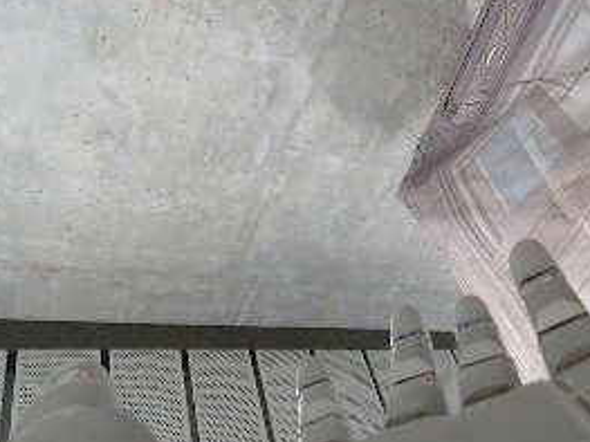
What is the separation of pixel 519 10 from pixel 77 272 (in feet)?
3.383

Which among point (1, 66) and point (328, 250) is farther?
point (328, 250)

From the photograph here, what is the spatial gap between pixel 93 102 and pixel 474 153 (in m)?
0.691

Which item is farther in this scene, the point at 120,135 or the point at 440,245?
the point at 120,135

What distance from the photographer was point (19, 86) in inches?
36.93

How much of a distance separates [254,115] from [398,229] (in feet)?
1.710

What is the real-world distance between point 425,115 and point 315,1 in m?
0.360

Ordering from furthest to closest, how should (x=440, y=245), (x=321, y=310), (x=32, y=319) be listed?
(x=321, y=310) → (x=32, y=319) → (x=440, y=245)

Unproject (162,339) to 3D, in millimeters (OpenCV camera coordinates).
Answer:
(-343, 294, 1321)

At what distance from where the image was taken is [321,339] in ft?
4.970

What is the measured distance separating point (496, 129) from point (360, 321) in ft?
2.845

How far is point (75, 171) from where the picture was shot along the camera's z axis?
1.053 m

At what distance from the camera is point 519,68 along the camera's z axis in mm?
846

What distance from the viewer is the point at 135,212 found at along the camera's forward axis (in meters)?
1.139

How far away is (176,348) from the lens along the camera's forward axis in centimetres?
131.7

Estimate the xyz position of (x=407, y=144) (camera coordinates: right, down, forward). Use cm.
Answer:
(27.3, -16.1, 120.6)

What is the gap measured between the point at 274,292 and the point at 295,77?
568 millimetres

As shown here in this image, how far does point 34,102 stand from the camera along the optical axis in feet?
3.146

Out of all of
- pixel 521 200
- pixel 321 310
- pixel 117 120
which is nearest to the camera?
pixel 521 200

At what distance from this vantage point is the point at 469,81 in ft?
3.125

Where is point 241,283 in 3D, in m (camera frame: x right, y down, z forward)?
(-0.138, 0.160, 1.341)

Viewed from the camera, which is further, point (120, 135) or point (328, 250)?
point (328, 250)

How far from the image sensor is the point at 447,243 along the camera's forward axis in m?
0.848
